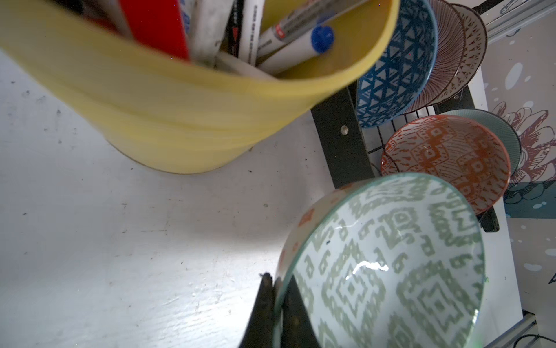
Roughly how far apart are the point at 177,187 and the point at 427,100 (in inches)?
10.71

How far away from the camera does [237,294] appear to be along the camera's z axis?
0.17 m

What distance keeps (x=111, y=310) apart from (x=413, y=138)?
0.35 meters

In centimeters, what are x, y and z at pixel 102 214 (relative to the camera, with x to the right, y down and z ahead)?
(-12.5, 3.0, 13.9)

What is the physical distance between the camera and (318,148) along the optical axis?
239mm

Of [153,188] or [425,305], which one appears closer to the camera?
[425,305]

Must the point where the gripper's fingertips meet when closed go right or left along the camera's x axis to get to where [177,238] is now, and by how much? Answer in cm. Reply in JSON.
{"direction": "left", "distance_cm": 8.0}

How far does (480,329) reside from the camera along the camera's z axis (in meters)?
0.36

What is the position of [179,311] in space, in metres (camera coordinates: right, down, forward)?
(-0.076, 0.103, 0.152)

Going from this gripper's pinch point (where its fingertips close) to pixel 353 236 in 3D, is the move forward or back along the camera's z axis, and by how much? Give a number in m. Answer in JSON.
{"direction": "forward", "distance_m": 0.038}

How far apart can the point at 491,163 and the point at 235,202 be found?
0.27 meters

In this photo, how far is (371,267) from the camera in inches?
5.29

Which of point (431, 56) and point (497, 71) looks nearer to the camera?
point (431, 56)

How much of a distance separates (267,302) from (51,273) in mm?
150

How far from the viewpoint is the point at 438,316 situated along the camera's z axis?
114 mm

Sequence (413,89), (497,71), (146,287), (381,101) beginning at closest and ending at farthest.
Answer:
(146,287)
(413,89)
(381,101)
(497,71)

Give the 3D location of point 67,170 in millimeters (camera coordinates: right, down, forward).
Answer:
(-144, 1, 134)

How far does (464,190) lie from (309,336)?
28.0cm

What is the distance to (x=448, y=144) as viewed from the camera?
247mm

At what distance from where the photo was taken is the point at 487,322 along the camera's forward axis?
14.63 inches

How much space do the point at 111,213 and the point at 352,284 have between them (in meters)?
0.18

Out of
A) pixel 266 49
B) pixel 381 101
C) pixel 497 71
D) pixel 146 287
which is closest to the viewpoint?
pixel 266 49

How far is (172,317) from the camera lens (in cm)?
15.0

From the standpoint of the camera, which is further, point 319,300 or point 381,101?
point 381,101

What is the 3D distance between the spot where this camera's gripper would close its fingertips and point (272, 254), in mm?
103

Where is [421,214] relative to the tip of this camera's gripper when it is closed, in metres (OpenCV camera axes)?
(0.085, -0.027, 0.019)

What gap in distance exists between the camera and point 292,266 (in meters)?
0.07
